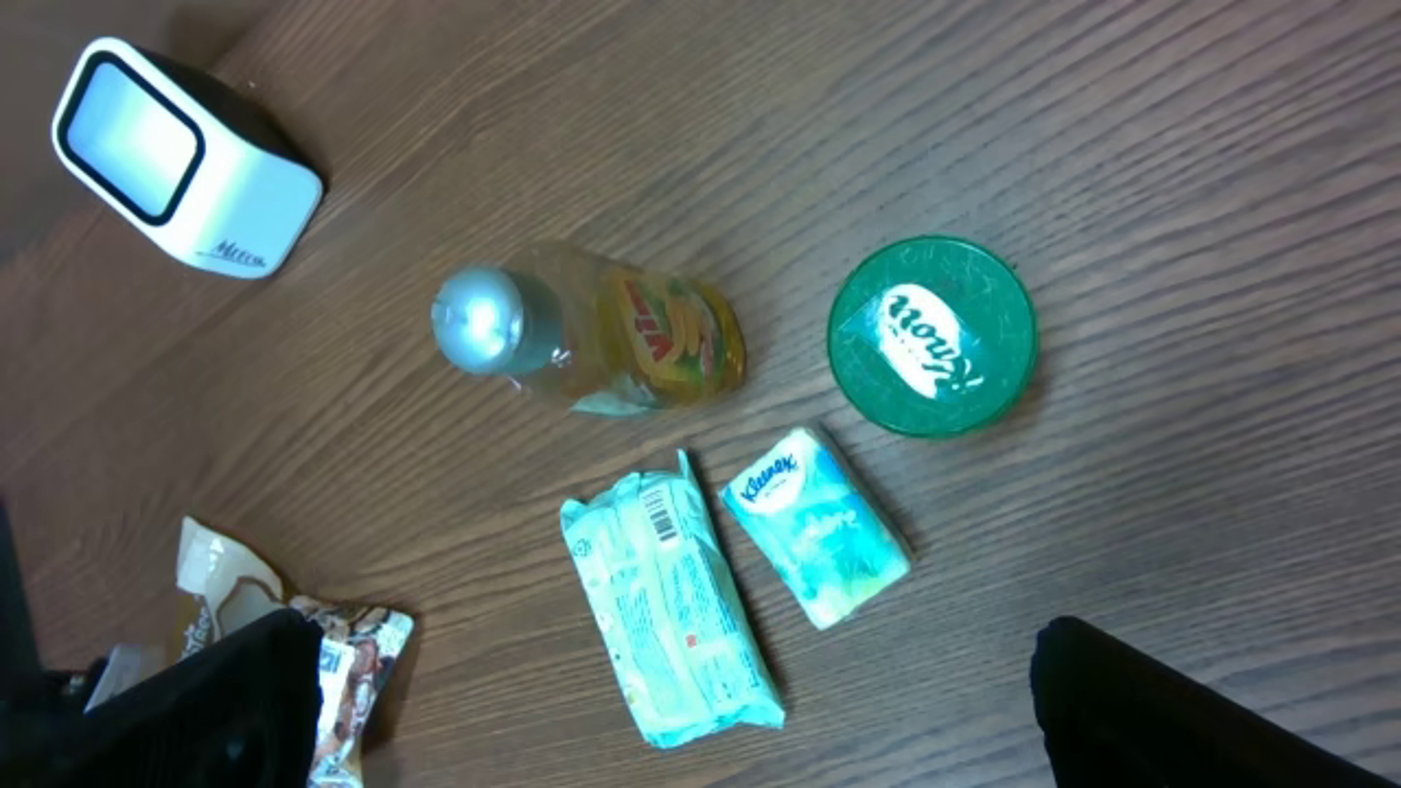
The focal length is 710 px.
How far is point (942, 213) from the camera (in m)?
0.301
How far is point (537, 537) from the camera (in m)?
0.388
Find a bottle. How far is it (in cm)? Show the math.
Pixel: (616, 340)
Opposite edges: (568, 405), (612, 261)
Size in the image = sqrt((612 - 568)^2 + (405 - 261)^2) = 151 px
Physical size ≈ 5.2 cm
Distance from the camera = focal length * physical size / size in the image = 710 * 5.2 / 151 = 24.5 cm
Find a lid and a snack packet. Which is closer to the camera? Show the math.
Lid: pixel (931, 325), depth ≈ 22.3 cm
Snack packet: pixel (640, 535), depth ≈ 33.6 cm
Comparison: 22.3 < 33.6
Closer: lid
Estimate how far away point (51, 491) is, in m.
0.587
